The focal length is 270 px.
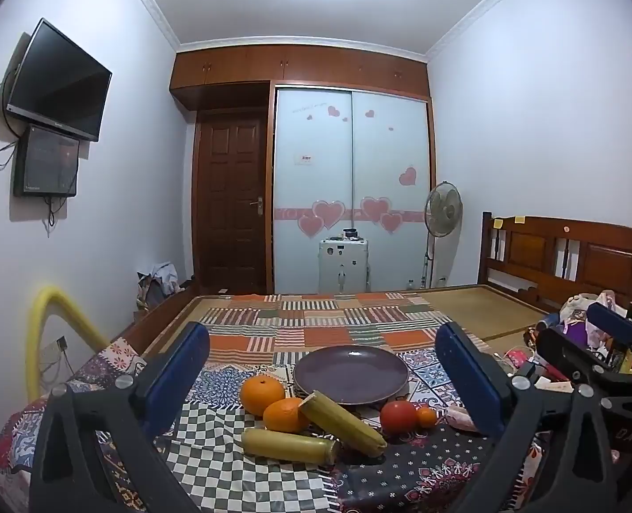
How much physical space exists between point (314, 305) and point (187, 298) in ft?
2.216

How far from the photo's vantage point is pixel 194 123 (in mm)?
2621

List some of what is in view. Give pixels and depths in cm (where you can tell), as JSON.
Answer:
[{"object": "yellow tube", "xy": [47, 298]}, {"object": "purple plate", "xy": [351, 375], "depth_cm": 44.5}, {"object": "red tomato", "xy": [398, 417], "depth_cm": 28.8}]

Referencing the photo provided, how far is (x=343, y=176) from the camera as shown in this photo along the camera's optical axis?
2.307 metres

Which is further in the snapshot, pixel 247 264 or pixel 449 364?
pixel 247 264

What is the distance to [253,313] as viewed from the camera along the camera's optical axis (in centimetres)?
127.1

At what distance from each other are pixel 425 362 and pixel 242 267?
2.627 m

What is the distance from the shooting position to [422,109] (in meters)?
2.259

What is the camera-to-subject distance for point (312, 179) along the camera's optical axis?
229.1cm

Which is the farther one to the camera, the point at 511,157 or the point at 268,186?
the point at 268,186

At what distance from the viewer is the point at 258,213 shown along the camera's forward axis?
9.304ft

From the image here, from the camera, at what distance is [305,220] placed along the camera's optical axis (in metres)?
2.340

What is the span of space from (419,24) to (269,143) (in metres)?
1.776

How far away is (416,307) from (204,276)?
2.366 meters

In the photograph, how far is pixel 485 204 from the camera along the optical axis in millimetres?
1666

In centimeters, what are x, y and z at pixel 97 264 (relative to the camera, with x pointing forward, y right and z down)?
(122.9, -130.3, 6.1)

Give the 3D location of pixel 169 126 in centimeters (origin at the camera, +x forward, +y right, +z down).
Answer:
(215.1, -143.8, -124.8)

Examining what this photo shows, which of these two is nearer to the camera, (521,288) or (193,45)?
(521,288)
